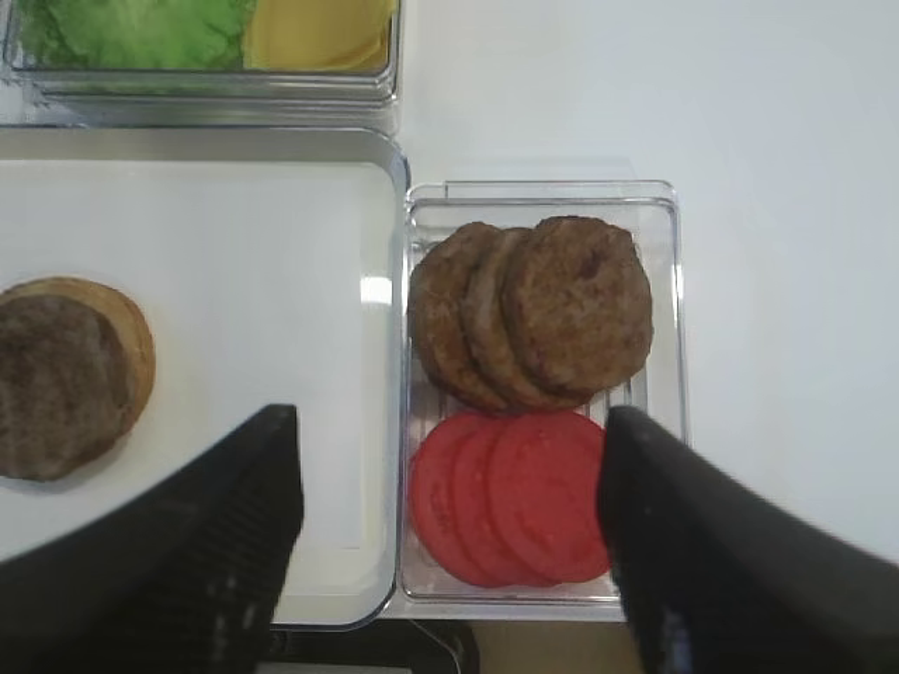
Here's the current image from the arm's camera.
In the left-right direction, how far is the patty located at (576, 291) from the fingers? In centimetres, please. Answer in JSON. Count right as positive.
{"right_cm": 6.1}
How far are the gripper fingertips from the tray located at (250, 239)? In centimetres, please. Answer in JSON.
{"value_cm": 29.5}
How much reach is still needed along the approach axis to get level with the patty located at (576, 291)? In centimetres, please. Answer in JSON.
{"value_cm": 20.4}
